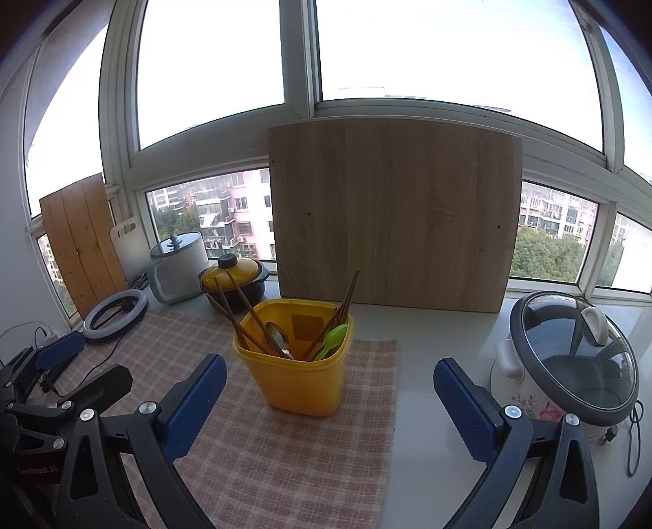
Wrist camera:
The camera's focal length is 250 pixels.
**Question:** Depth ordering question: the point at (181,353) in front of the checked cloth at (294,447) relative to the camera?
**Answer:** no

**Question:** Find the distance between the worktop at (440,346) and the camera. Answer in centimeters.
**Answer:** 44.6 cm

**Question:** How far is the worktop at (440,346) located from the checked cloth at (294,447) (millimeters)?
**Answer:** 327 mm

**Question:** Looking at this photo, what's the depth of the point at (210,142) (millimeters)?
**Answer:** 532 mm

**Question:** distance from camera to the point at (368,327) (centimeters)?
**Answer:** 51.1 cm

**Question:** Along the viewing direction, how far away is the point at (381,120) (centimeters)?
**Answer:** 41.0 cm

